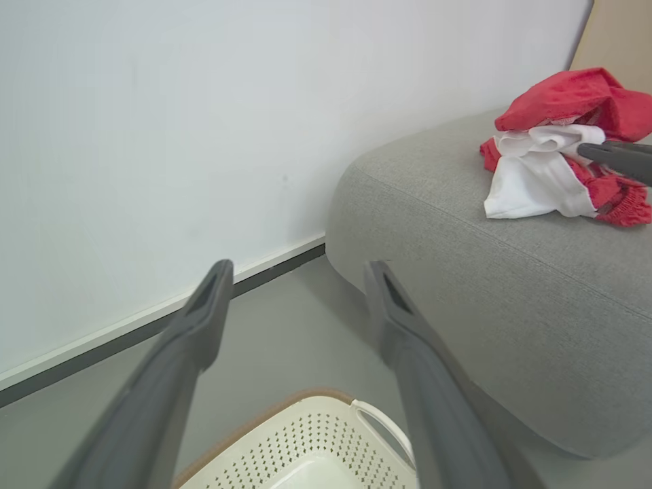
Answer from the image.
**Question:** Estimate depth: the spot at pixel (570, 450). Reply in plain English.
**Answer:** The spot at pixel (570, 450) sits about 41.8 cm away.

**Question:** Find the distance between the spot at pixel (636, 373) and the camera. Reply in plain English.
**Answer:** Approximately 34.8 cm.

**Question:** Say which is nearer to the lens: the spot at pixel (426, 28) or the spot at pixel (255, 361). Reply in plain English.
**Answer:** The closer one is the spot at pixel (255, 361).

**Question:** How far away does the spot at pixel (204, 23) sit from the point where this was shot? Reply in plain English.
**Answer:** It's roughly 45.3 cm from the lens.

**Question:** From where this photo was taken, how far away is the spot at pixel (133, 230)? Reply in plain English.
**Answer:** Looks like 51.2 cm.

